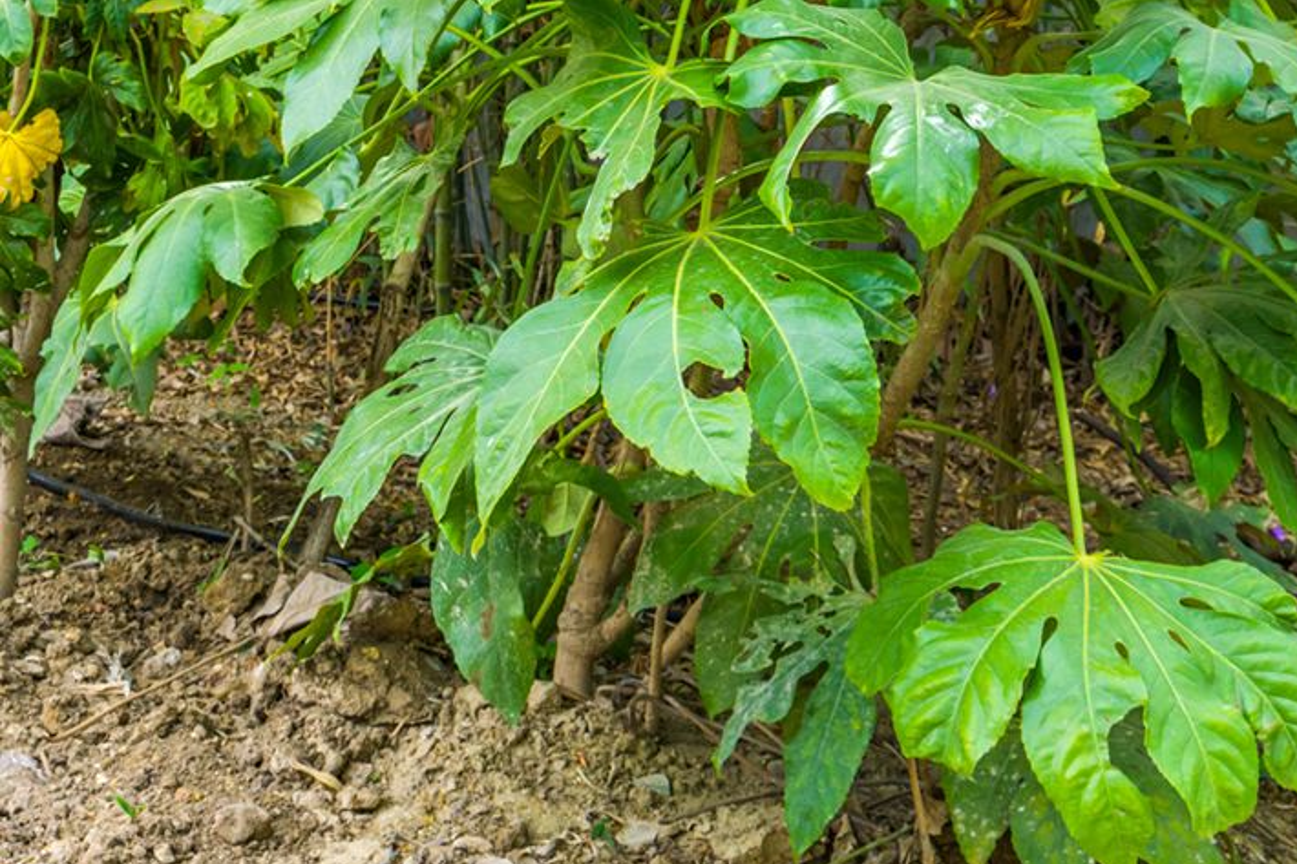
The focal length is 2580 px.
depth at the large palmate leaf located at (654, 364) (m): 1.49
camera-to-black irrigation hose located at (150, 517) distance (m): 2.32
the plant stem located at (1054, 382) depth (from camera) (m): 1.66
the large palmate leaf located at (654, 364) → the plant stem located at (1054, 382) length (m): 0.31
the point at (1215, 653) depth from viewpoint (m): 1.52
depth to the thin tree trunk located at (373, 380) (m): 2.48
